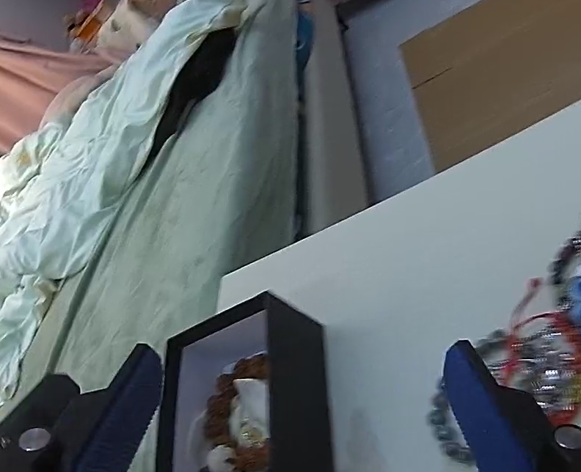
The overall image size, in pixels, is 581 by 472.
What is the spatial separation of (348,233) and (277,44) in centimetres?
65.0

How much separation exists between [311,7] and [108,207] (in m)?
0.83

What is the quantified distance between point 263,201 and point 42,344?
534 mm

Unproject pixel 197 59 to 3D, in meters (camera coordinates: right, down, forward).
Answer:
(-0.171, -0.322, 0.767)

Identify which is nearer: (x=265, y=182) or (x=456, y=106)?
(x=265, y=182)

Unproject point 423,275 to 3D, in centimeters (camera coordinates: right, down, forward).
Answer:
(8.5, 2.6, 27.8)

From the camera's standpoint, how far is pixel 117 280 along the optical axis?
62.1 centimetres

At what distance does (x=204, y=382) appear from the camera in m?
0.33

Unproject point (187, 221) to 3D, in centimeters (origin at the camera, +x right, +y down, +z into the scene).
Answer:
(-13.0, -1.8, 55.8)

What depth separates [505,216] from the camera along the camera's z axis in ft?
0.84

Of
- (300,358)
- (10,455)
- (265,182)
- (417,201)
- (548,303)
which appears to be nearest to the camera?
(10,455)

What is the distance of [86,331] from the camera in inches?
23.74

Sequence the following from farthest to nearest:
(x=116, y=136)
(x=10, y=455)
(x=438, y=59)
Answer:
(x=438, y=59), (x=116, y=136), (x=10, y=455)

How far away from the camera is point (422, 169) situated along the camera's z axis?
3.136 ft

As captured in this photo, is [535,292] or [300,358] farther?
[300,358]

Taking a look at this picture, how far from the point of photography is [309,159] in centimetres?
76.3

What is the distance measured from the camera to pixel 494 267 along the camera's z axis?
0.24 m

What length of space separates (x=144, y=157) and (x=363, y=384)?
2.043 ft

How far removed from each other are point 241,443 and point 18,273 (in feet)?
2.60

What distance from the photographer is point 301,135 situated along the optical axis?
2.646ft

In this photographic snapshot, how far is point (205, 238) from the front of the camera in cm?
50.8

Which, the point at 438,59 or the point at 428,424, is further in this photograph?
the point at 438,59

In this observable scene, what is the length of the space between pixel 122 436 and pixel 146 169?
73.9 cm
